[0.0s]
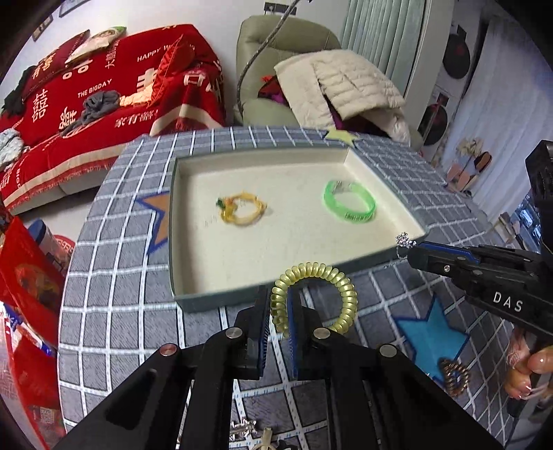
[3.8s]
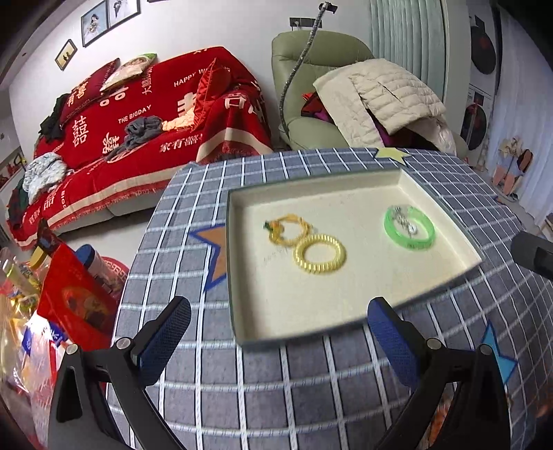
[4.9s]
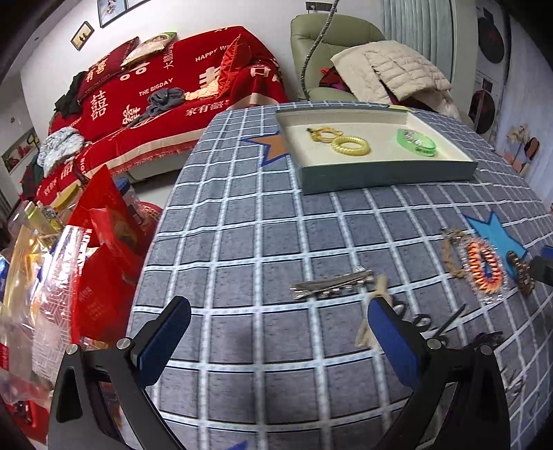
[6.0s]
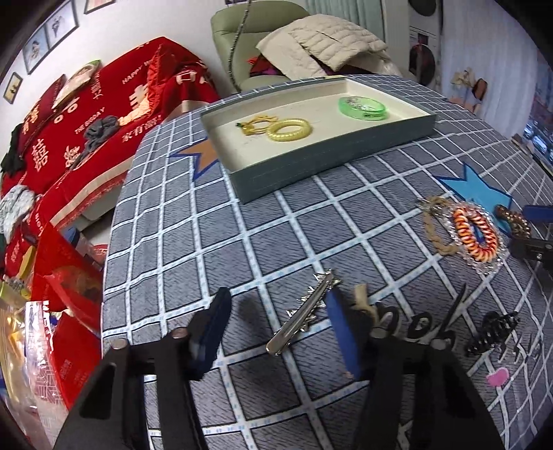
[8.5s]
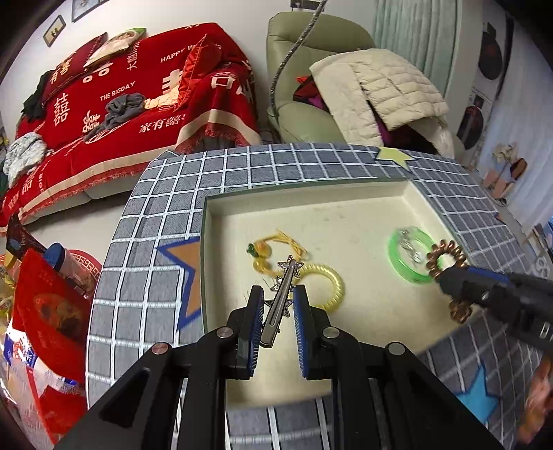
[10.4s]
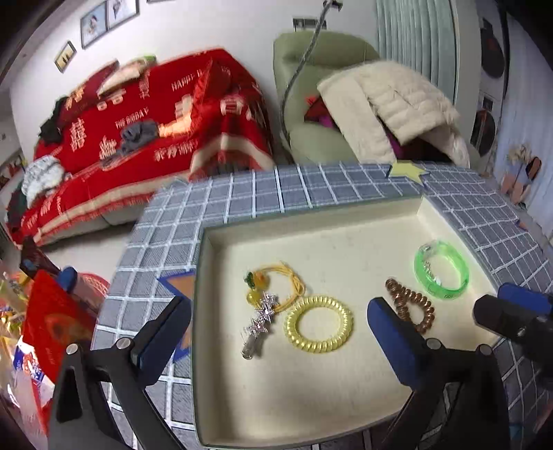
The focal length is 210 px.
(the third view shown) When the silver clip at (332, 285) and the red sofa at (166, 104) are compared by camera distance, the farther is the red sofa.
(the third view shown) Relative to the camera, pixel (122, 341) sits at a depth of 2.4 inches.
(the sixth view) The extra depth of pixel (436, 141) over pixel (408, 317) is 14.7 inches.
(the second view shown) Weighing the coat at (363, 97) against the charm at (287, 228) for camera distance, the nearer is the charm.
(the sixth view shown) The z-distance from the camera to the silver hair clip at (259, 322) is 6.5 inches.
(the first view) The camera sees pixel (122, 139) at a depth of 27.3 inches.
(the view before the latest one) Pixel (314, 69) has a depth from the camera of 24.8 inches.
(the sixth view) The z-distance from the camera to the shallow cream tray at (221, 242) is 9.3 inches.
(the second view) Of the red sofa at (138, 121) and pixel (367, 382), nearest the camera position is pixel (367, 382).
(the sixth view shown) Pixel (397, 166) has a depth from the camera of 14.1 inches.
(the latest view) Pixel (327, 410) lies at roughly 4.6 inches from the camera.
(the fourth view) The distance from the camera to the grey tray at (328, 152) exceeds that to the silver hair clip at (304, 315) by 2.4 inches.
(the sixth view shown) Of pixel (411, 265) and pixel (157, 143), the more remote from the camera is pixel (157, 143).
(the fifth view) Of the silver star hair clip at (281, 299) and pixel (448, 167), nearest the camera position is the silver star hair clip at (281, 299).
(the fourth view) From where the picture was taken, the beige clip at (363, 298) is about 4.5 inches away.
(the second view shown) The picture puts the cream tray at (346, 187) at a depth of 12.3 inches.
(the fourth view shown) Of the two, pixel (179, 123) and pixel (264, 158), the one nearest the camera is pixel (264, 158).
